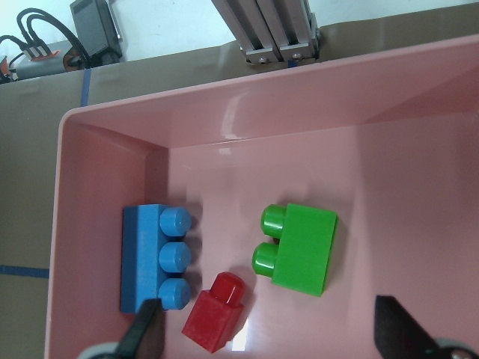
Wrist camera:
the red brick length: 2.4 in
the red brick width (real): 1.6 in
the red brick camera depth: 11.1 in
